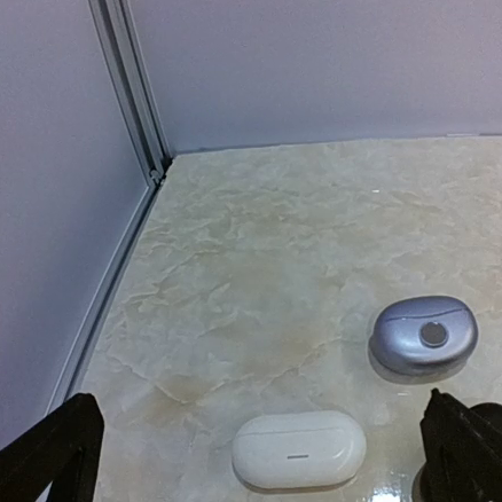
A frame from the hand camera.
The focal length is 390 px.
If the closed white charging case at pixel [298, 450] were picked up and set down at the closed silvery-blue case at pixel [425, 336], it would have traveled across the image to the right.
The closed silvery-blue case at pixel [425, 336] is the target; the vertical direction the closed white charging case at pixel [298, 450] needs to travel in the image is up.
